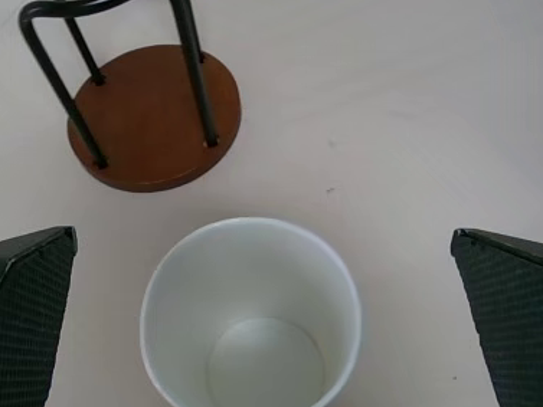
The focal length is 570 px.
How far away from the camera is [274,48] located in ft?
1.19

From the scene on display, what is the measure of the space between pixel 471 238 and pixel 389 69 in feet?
0.85

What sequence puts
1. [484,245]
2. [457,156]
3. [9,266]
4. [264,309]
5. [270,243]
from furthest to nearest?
[457,156] > [264,309] > [270,243] > [484,245] > [9,266]

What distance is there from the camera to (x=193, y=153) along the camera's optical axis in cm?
31.7

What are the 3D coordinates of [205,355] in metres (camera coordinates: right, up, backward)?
(-0.030, -0.069, -0.254)

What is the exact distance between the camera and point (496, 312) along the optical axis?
0.311ft

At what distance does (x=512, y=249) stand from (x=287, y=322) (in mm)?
179

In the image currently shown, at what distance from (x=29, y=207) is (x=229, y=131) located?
125mm

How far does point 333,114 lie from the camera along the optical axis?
1.096ft

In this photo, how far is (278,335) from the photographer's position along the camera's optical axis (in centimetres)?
26.0

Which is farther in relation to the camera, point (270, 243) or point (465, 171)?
point (465, 171)

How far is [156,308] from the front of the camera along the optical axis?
19.2 centimetres

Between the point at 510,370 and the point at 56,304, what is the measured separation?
7.2 cm

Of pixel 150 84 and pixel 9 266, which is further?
pixel 150 84

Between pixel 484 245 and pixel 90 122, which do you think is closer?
pixel 484 245

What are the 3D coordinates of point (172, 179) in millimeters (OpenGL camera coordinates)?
(-55, 13, -310)

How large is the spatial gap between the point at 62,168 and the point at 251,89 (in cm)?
12.4

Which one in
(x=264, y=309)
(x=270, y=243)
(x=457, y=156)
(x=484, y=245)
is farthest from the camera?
(x=457, y=156)

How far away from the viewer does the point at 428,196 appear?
0.30m

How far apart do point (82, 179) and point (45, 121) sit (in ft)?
0.18

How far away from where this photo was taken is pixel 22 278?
7.6cm

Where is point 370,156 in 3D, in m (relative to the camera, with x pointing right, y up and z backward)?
(0.053, 0.026, -0.318)

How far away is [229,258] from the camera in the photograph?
0.21 metres
